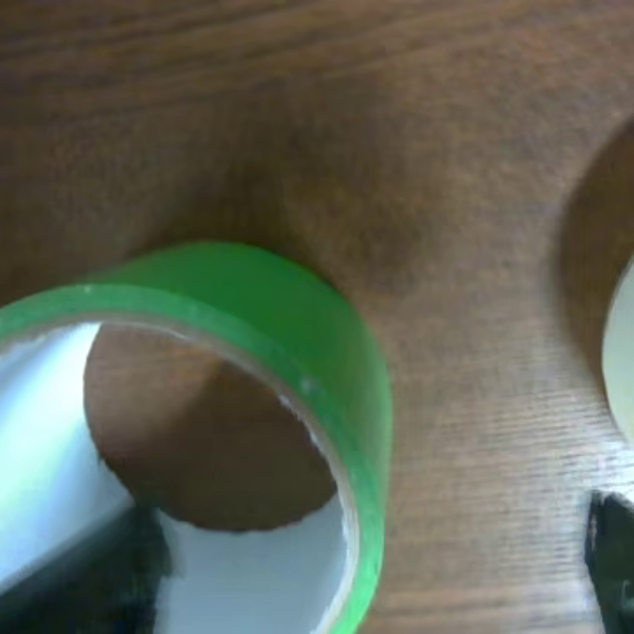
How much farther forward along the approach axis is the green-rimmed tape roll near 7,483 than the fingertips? 0.9 in
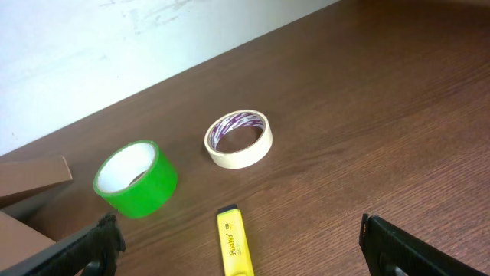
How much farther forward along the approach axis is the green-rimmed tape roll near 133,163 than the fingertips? 9.2 in
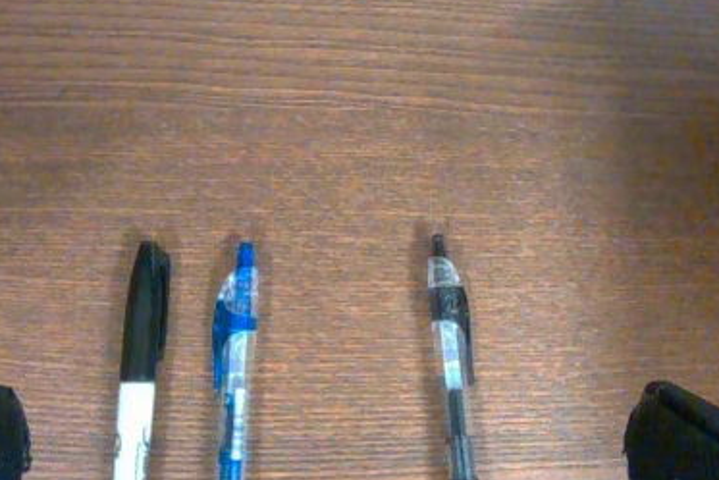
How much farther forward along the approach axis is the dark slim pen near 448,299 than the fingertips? 4.8 in
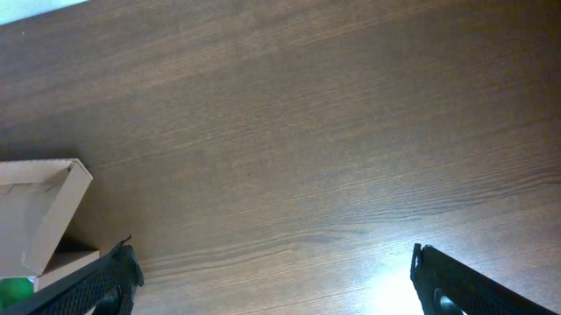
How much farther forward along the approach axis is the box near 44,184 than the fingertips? 10.7 in
